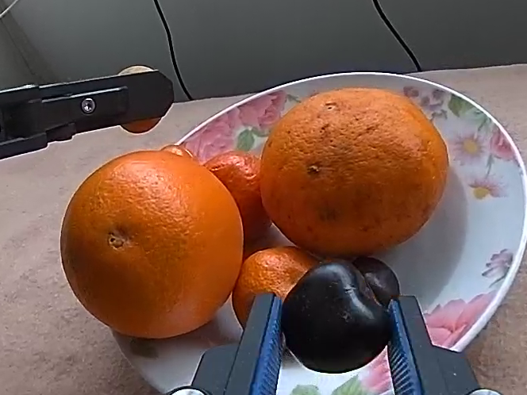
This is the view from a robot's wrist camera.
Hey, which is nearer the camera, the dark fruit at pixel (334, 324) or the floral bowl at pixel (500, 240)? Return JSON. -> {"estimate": "dark fruit"}
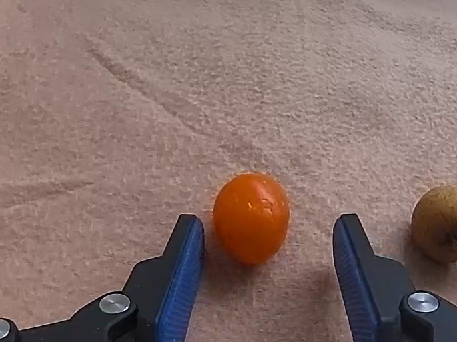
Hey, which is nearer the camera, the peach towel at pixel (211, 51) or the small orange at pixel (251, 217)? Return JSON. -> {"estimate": "small orange"}
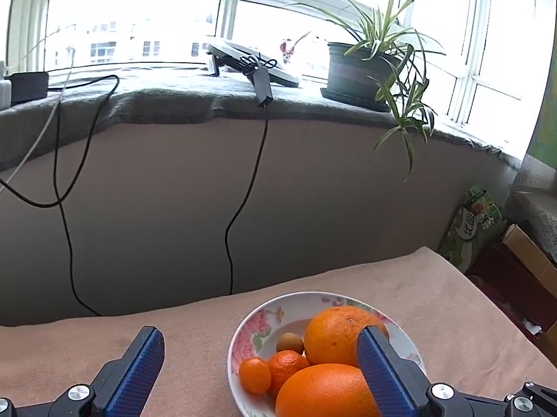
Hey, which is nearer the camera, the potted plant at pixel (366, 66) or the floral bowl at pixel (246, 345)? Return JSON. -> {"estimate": "floral bowl"}
